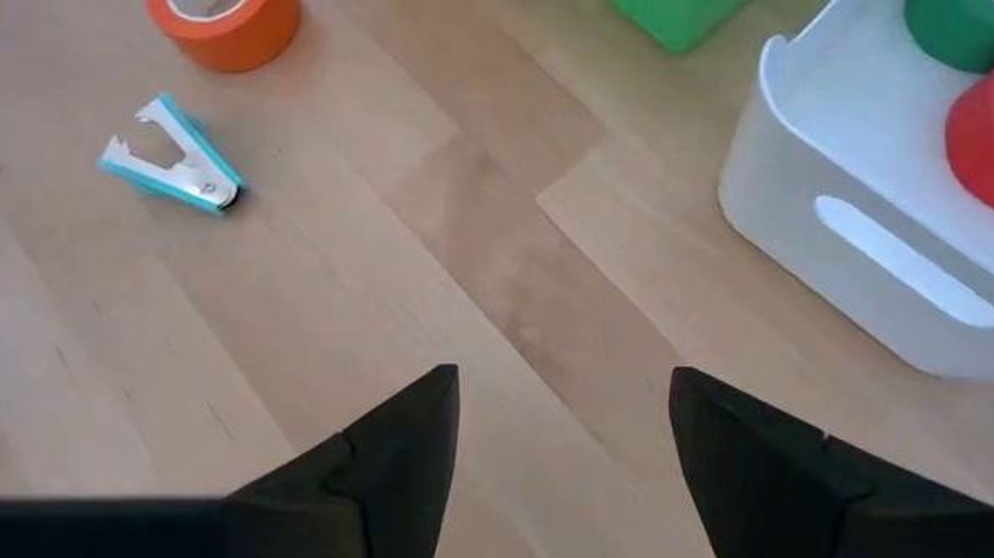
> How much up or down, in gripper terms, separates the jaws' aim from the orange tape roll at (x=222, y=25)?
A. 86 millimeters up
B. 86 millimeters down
A
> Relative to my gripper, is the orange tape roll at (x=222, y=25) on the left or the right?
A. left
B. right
A
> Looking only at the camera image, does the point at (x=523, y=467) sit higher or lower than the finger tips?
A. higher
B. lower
B
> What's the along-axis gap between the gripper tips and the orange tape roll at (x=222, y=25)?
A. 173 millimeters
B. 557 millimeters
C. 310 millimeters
A
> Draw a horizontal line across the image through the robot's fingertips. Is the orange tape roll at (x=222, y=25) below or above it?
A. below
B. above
B
